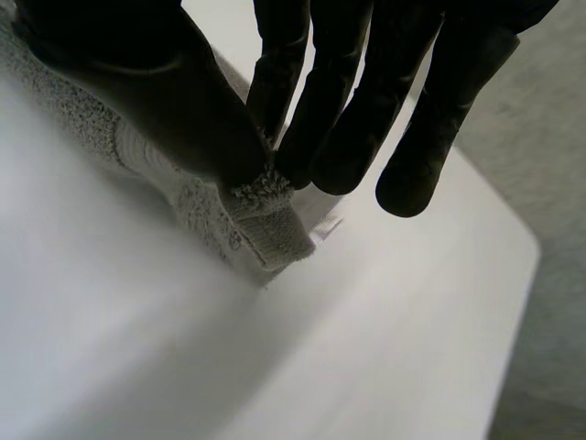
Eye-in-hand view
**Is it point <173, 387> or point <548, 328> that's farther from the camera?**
Point <548, 328>

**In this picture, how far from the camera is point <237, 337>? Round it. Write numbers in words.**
Twenty-eight centimetres

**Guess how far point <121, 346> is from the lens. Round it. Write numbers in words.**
Twenty-four centimetres

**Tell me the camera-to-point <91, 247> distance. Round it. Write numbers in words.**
Twenty-five centimetres

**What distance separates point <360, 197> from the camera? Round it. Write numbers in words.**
Forty-four centimetres

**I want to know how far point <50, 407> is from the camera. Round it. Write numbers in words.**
Twenty-one centimetres

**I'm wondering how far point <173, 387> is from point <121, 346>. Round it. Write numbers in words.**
Four centimetres

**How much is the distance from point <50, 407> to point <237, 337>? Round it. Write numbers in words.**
Twelve centimetres

